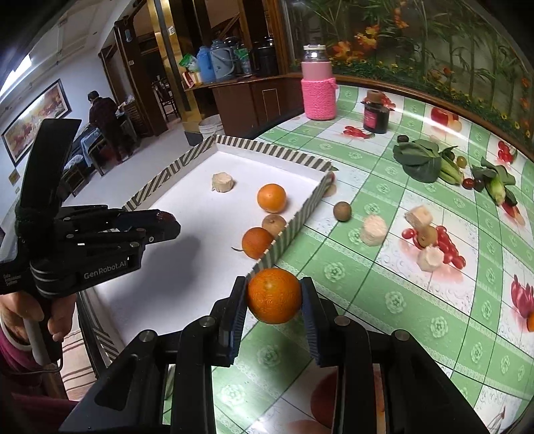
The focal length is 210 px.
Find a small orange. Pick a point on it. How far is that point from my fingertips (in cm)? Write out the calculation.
Where the fingertips would meet: pixel (274, 286), depth: about 12.9 cm
Small orange: pixel (273, 291), depth: about 10.0 cm
Forward = object depth - fingertip depth = 10.0 - 12.9 = -2.9 cm
Right of the fingertips: about -0.1 cm
Down from the fingertips: about -0.6 cm
Total distance = sqrt(forward^2 + right^2 + down^2) = sqrt((-2.9)^2 + (-0.1)^2 + (-0.6)^2) = 3.0 cm
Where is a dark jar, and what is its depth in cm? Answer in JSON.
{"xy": [375, 113], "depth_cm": 33.1}
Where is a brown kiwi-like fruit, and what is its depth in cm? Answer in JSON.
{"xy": [427, 235], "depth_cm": 17.5}
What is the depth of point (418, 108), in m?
0.35
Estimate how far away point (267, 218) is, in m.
0.21
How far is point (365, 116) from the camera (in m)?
0.36
